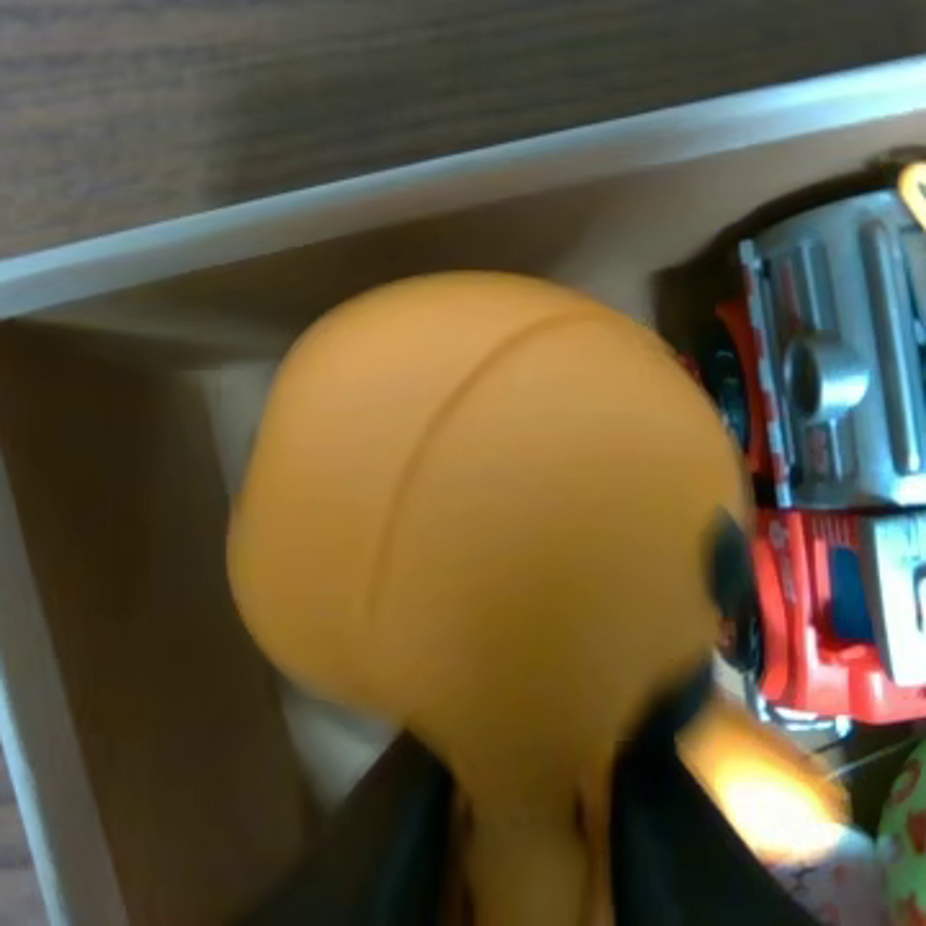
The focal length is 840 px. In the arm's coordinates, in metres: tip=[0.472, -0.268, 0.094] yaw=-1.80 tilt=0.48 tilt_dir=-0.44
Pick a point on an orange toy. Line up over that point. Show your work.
Orange toy: at (490, 505)
Spot straight below the gripper: (508, 760)
Offset right in the picture ≈ -0.003 m
Offset up in the picture ≈ 0.029 m
Picture right, in the arm's axes = (cos(yaw), sin(yaw)) = (cos(-1.80), sin(-1.80)) = (-0.227, -0.974)
Picture up, in the arm's axes = (-sin(yaw), cos(yaw)) = (0.974, -0.227)
Move = offset right × picture right + offset up × picture up = -0.003 × (-0.227, -0.974) + 0.029 × (0.974, -0.227) = (0.029, -0.004) m
Goal = tip + move = (0.472, -0.268) + (0.029, -0.004) = (0.501, -0.272) m
Length of the move = √(0.029² + (-0.004)²) = 0.029 m
Lined up before moving (within 0.02 m)? 0.029 ≥ 0.02, so no
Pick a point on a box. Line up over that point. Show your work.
Box: at (88, 351)
Spot straight below the gripper: (508, 760)
Offset right in the picture ≈ -0.060 m
Offset up in the picture ≈ 0.051 m
Picture right, in the arm's axes = (cos(yaw), sin(yaw)) = (cos(-1.80), sin(-1.80)) = (-0.227, -0.974)
Picture up, in the arm's axes = (-sin(yaw), cos(yaw)) = (0.974, -0.227)
Move = offset right × picture right + offset up × picture up = -0.060 × (-0.227, -0.974) + 0.051 × (0.974, -0.227) = (0.063, 0.047) m
Goal = tip + move = (0.472, -0.268) + (0.063, 0.047) = (0.535, -0.221) m
Length of the move = √(0.063² + 0.047²) = 0.079 m
Lined up before moving (within 0.02 m)? 0.079 ≥ 0.02, so no
